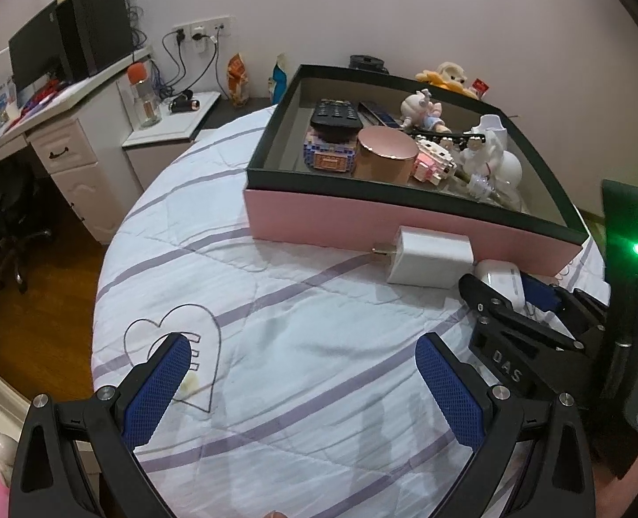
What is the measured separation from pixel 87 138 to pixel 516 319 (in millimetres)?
1018

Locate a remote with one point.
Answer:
(335, 115)

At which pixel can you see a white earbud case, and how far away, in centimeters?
(498,276), 16.6 centimeters

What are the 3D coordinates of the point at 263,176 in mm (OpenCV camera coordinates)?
(-31, -47, 148)

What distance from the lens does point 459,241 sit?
0.516 ft

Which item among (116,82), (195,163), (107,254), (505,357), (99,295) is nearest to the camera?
(505,357)

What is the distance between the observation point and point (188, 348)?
4.03 inches

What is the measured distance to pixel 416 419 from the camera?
127 mm

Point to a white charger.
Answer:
[432,255]

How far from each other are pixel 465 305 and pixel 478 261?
3.7 centimetres

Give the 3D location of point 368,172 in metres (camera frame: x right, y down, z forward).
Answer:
(0.036, -0.061, 0.182)

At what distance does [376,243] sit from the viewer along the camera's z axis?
180 mm

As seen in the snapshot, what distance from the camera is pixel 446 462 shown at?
110mm

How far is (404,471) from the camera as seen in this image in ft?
0.356

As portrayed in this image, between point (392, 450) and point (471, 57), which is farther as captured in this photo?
point (471, 57)

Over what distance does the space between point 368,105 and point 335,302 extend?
0.256 m

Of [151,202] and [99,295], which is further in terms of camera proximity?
[151,202]

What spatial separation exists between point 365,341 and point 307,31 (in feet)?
3.645

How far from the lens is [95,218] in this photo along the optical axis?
2.749ft

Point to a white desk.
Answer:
(65, 143)

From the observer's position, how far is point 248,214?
0.559 feet
